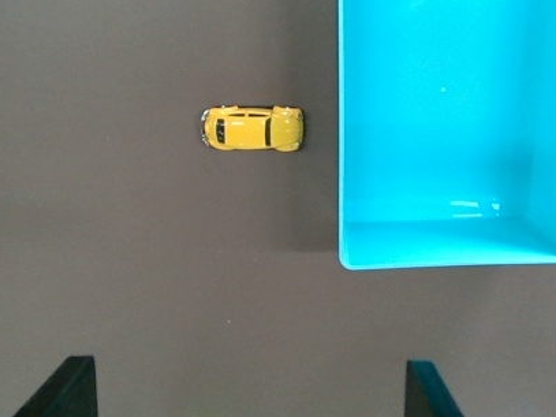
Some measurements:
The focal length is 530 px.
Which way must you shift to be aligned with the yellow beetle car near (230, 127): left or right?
Left.
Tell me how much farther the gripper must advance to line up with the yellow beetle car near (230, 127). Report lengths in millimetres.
Approx. 404 millimetres.
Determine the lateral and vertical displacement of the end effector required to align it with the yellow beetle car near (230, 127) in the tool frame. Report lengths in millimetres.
Left by 48 millimetres, up by 67 millimetres.
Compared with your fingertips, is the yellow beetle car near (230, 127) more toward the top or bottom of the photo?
Top.
